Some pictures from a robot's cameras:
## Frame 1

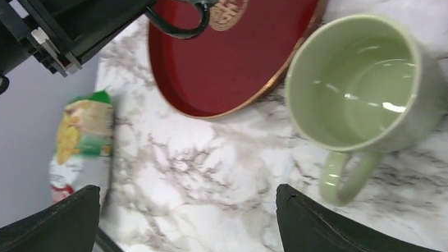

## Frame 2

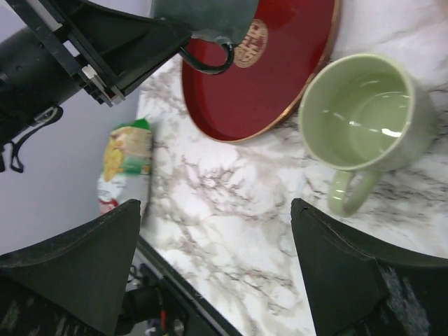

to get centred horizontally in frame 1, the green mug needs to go left.
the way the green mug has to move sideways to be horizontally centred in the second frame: left.
